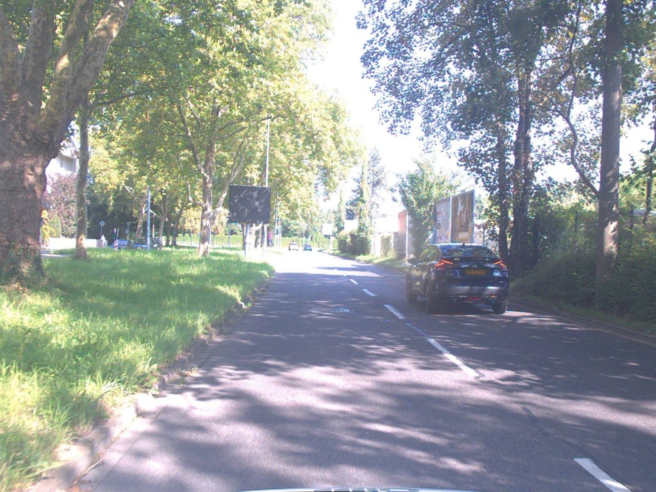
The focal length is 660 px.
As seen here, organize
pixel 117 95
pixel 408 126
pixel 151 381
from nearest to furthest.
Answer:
pixel 151 381
pixel 408 126
pixel 117 95

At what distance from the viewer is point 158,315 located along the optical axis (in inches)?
384

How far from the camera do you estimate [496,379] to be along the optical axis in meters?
7.34

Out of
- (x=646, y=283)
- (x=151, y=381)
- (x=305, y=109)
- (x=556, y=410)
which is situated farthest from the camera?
(x=305, y=109)

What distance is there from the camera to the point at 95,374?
5835mm

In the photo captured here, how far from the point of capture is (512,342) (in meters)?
10.2

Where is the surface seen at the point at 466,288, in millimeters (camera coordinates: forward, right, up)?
(13603, 2849, -827)

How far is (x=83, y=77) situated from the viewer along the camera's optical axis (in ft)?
42.9

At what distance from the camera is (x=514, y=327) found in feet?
39.6

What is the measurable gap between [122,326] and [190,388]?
5.87 feet

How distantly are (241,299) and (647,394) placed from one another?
33.8ft

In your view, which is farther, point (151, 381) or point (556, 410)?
point (151, 381)

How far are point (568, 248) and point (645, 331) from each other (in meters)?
6.74

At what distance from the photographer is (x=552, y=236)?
1867 cm

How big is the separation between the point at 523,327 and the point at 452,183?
23325mm

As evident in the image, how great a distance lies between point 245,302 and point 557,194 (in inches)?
409

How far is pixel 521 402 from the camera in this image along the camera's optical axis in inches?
249

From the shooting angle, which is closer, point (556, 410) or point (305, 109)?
point (556, 410)

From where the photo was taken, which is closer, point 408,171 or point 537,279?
point 537,279

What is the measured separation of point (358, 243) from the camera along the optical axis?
6731 centimetres

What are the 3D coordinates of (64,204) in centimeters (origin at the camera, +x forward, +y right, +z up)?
(7921, -3151, 475)

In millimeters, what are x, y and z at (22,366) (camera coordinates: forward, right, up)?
(5622, -2583, -975)

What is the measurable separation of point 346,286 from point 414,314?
30.0 feet
